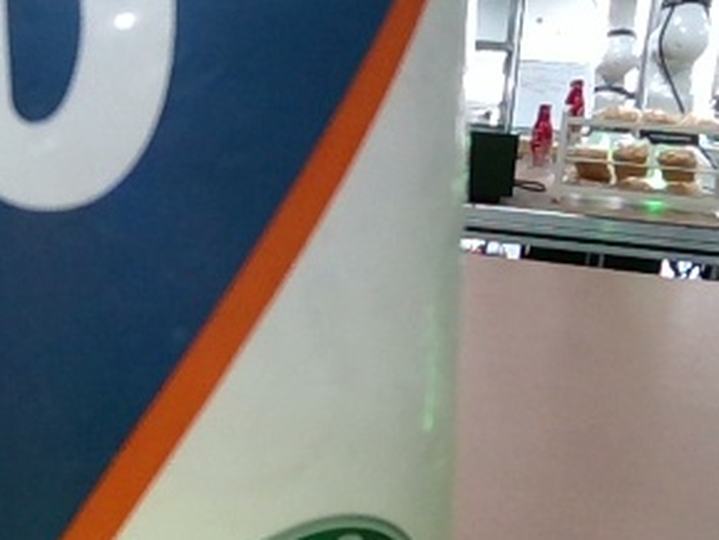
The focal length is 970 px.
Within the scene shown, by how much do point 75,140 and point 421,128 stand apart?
0.098 feet

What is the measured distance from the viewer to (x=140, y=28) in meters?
0.070

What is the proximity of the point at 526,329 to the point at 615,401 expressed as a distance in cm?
18.3

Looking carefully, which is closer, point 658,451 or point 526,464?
point 526,464

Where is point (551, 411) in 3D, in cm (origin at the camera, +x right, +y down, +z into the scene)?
(11.0, 8.4, 58.7)

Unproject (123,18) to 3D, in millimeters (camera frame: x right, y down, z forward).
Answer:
(-17, -19, 70)

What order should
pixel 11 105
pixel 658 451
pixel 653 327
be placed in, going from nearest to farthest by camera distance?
pixel 11 105 < pixel 658 451 < pixel 653 327

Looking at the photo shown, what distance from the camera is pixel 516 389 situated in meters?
0.627

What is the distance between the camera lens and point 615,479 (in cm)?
49.0

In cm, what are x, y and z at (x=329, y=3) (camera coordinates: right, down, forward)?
(-0.2, -2.1, 7.6)

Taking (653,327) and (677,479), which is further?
(653,327)

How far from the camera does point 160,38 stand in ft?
0.231

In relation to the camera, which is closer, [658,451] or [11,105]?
[11,105]

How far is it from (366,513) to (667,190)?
6.556 feet

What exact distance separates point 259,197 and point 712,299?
3.303 feet

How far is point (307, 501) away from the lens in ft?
0.266

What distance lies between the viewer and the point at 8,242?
0.072 metres

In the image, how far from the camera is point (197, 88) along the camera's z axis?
0.236ft

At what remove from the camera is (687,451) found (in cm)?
54.2

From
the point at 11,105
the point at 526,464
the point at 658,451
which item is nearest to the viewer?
the point at 11,105

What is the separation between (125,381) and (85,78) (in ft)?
0.077

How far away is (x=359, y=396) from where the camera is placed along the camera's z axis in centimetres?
8.3

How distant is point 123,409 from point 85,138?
2.1 cm
